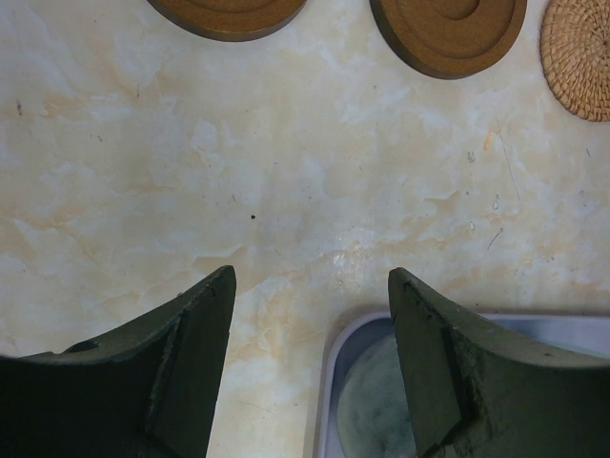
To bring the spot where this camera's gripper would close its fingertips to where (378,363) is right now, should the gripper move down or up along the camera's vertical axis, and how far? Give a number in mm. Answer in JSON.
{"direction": "down", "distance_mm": 52}

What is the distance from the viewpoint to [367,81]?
0.230 metres

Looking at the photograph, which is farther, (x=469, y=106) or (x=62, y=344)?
(x=469, y=106)

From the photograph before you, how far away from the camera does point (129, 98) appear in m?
0.196

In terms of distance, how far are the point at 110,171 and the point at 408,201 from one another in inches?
6.98

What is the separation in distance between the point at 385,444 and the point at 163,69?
8.53 inches

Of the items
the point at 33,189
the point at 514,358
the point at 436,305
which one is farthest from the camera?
the point at 33,189

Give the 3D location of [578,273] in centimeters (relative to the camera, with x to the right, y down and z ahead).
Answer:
(20.9, 3.4, 28.6)

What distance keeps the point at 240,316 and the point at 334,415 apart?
8.7 centimetres

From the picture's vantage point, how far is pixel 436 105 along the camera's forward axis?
0.799 feet

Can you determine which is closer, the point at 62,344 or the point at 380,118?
the point at 62,344

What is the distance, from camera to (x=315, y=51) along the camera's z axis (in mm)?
220

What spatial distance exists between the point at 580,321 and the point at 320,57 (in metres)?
0.273

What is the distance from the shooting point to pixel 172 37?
0.653 feet

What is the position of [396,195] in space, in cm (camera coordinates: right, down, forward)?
(5.6, -2.2, 24.1)

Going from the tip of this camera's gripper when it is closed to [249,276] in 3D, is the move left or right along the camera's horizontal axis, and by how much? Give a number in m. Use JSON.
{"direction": "left", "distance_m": 0.037}

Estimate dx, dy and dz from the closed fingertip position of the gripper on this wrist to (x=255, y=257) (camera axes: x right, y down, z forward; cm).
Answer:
(-3.3, -0.3, 7.1)

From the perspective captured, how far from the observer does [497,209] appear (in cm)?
26.2

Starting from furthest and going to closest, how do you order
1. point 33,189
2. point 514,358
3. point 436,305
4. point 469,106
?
point 469,106
point 33,189
point 436,305
point 514,358

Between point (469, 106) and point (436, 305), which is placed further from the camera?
point (469, 106)

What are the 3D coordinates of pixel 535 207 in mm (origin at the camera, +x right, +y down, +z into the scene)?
(165, -16, 271)

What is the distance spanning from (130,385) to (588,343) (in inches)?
13.58

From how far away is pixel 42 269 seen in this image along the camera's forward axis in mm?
191

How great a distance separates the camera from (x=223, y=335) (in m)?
0.132

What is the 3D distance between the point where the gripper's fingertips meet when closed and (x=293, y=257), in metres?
0.077

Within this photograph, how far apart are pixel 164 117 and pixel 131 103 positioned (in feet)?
0.059

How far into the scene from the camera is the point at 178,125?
20.3 cm
